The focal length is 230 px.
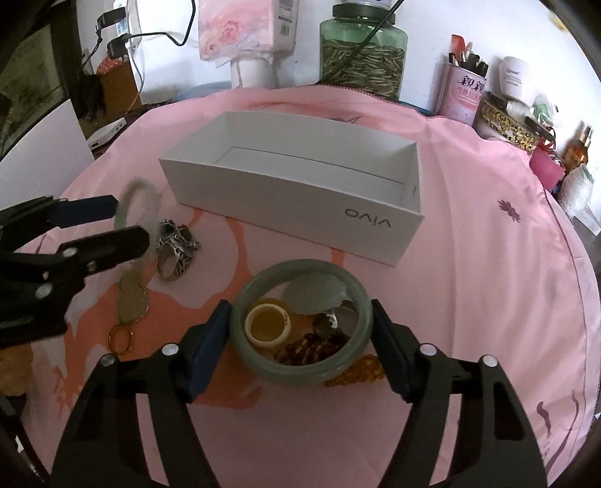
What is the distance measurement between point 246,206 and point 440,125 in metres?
0.29

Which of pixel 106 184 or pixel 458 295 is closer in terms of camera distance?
pixel 458 295

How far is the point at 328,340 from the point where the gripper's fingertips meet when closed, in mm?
36

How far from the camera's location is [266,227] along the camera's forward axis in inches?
6.25

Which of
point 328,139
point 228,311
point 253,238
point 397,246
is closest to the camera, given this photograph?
point 228,311

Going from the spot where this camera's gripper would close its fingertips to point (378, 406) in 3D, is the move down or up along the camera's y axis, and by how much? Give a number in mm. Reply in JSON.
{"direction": "down", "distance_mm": 45}

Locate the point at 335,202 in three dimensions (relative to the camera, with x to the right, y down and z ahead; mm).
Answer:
(20, -23, 119)

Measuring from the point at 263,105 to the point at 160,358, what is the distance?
298 millimetres

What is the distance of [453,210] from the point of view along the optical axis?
0.17m

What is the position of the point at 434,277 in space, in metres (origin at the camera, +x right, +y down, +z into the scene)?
(0.090, 0.022, 0.133)

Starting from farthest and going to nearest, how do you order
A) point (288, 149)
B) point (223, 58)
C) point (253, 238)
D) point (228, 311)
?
point (223, 58) → point (288, 149) → point (253, 238) → point (228, 311)

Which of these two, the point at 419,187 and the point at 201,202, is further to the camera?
the point at 201,202

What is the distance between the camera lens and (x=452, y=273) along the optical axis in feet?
0.44

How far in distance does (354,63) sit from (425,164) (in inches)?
6.20

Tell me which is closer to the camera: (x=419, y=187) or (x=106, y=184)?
(x=419, y=187)

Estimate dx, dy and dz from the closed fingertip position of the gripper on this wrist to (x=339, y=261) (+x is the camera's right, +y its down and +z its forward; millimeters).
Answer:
(24, -26, 15)

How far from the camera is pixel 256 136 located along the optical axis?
208 mm

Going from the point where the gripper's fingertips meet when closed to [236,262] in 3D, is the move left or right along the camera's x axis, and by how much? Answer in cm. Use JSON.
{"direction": "left", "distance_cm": 4.1}

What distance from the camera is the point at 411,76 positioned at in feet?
0.86

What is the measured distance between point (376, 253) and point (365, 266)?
11 mm

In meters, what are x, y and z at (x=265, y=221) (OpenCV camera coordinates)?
(-0.023, -0.016, 0.154)

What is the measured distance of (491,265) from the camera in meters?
0.13

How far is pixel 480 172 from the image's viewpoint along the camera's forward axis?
0.692ft

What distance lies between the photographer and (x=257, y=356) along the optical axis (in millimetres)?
92

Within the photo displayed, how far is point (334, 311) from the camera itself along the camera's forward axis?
0.343ft

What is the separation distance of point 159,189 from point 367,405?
240 millimetres

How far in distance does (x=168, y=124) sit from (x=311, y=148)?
261 millimetres
